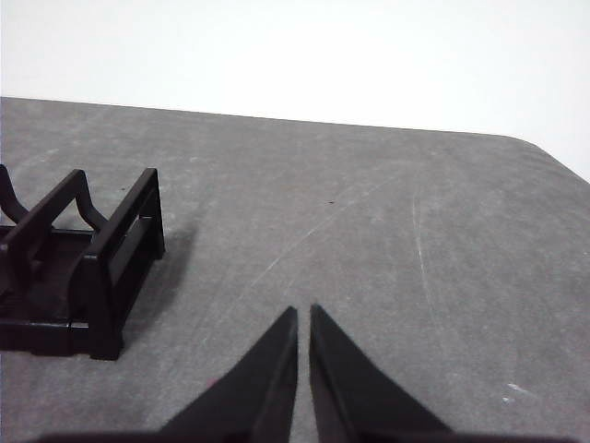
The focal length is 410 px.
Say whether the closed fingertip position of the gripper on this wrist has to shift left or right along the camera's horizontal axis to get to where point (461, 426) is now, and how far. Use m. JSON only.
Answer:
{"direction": "right", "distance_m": 0.091}

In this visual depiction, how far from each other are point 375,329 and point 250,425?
0.246 m

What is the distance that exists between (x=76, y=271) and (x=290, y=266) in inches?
6.36

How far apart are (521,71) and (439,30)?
0.154 m

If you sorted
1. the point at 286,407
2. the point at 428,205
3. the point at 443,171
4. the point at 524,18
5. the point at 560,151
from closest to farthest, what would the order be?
the point at 286,407
the point at 428,205
the point at 443,171
the point at 524,18
the point at 560,151

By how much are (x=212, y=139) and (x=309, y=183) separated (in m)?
0.180

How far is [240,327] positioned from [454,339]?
154 mm

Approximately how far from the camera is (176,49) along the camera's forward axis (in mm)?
652

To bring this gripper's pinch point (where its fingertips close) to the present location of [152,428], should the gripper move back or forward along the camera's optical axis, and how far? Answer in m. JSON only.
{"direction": "forward", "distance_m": 0.100}

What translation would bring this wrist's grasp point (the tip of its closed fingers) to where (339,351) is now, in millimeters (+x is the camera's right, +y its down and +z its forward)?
(7, -1, -31)

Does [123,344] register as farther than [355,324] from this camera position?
No

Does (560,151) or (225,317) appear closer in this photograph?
(225,317)

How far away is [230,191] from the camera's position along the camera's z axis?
0.465m

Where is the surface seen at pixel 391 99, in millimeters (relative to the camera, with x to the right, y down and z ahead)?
(148, -202, 693)

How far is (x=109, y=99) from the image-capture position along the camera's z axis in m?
0.688

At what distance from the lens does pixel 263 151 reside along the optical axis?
575 millimetres

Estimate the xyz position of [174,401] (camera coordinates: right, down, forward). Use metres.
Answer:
(-0.073, 0.103, 0.238)

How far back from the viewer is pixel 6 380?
239mm

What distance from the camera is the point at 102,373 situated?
0.250m

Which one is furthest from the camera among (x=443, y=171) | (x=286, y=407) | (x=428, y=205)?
(x=443, y=171)

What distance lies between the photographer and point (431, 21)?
637 mm

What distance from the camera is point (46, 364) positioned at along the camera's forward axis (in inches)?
9.89

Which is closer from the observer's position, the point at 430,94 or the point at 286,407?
the point at 286,407

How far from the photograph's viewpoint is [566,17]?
63.4 cm

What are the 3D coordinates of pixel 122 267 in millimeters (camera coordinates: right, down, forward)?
(-115, 30, 267)

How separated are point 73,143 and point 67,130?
2.01 inches

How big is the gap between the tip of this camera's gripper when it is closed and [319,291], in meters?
0.211
